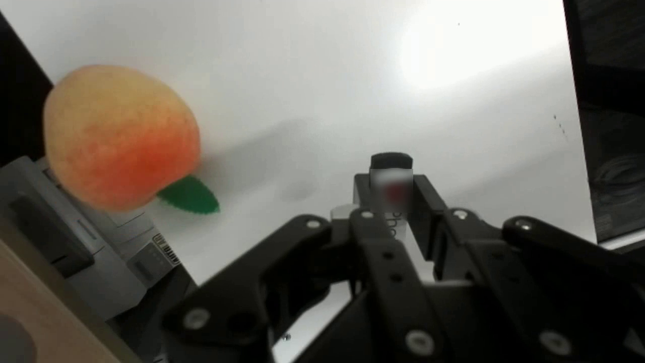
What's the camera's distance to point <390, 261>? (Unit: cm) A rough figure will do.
9 centimeters
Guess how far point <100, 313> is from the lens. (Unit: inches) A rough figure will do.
37 inches
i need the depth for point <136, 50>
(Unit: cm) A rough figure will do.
21 centimeters
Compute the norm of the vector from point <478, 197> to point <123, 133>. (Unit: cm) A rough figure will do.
22 centimeters
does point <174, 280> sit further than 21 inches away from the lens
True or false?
true
